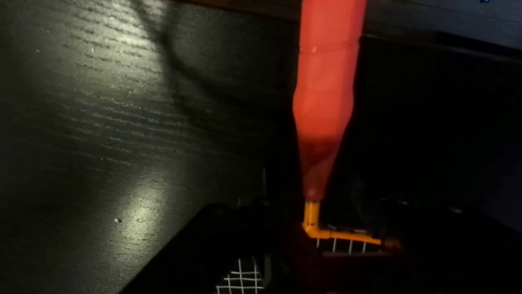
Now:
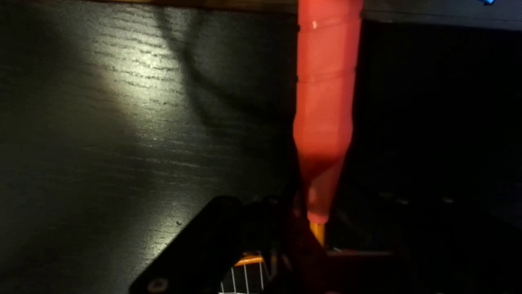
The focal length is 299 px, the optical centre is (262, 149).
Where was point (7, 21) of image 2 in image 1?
out of view
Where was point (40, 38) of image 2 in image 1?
out of view
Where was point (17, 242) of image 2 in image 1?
out of view
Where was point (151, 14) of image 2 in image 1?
out of view
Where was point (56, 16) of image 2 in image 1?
out of view
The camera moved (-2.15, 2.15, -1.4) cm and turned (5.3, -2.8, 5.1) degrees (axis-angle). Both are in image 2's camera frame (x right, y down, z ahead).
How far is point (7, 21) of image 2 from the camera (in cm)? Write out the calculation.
Same point in image 1: out of view, so can't triangulate
Estimated depth ≈ 16.2 cm
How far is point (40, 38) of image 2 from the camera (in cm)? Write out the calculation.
Same point in image 1: out of view, so can't triangulate
Estimated depth ≈ 16.5 cm
